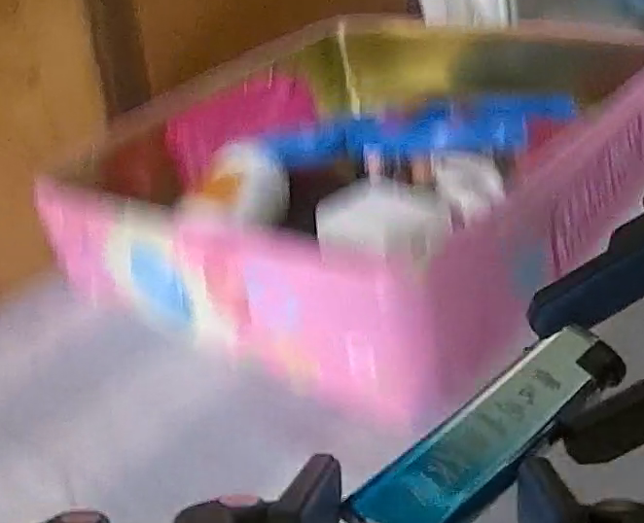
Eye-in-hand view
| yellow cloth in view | no |
| the open pink tin at (345, 319) vs the spot at pixel (466, 466) nearer camera | the spot at pixel (466, 466) |
